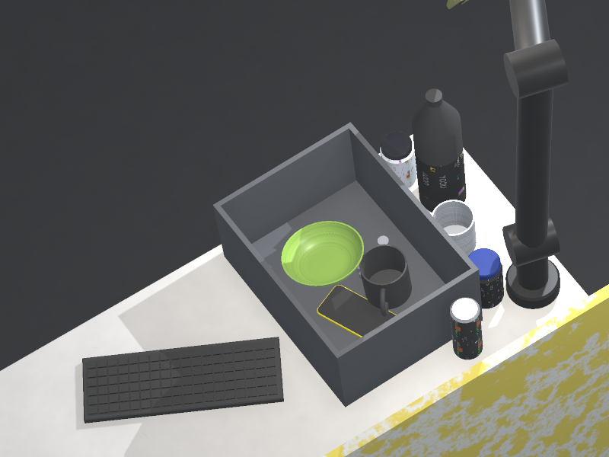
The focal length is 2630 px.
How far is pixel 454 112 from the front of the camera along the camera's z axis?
468.4 centimetres

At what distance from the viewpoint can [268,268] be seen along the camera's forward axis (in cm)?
463.3

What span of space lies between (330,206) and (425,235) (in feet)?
0.818

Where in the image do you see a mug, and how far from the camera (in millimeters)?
(385, 277), 4776 millimeters

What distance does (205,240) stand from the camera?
593.1cm

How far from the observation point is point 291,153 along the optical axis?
19.821 ft

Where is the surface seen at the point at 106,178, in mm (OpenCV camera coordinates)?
(-457, -115, 6052)

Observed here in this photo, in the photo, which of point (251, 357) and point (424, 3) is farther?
point (424, 3)

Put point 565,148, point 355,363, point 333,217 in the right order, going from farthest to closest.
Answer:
point 565,148, point 333,217, point 355,363

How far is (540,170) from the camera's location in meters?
4.356

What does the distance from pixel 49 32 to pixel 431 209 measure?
68.05 inches

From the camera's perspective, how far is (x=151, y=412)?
15.340 ft

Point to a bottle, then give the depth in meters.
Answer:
[438, 151], 4.700 meters

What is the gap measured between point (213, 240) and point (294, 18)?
64.6cm

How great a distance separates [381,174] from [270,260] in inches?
10.63

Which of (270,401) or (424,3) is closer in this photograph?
(270,401)

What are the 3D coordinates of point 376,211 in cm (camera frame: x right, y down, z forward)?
(13.4, -3.2, 488.0)

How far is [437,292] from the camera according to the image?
4.572 metres

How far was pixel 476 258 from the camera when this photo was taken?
4.673 m
